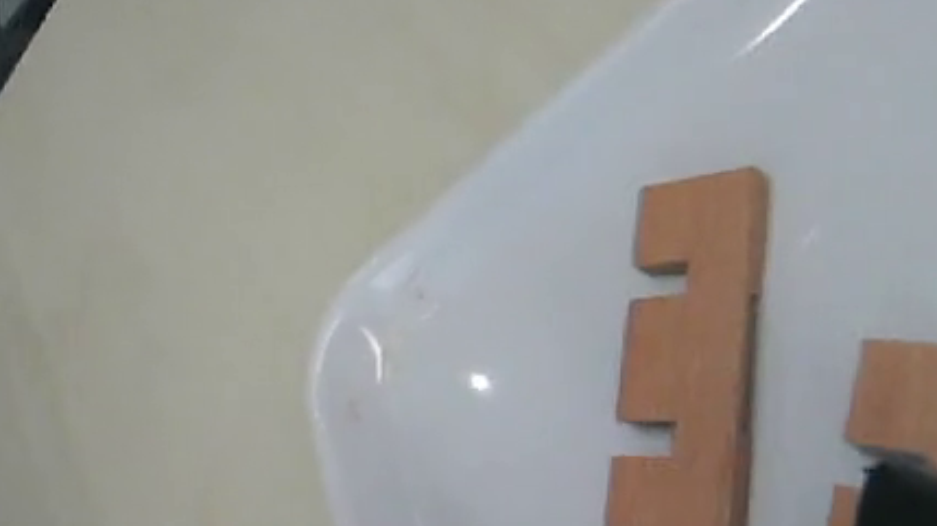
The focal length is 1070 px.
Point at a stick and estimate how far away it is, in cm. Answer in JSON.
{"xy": [689, 369], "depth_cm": 20.3}
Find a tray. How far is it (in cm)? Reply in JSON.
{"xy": [903, 86], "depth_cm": 19.7}
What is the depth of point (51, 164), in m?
0.44
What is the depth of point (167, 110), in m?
0.38
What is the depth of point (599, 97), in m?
0.24
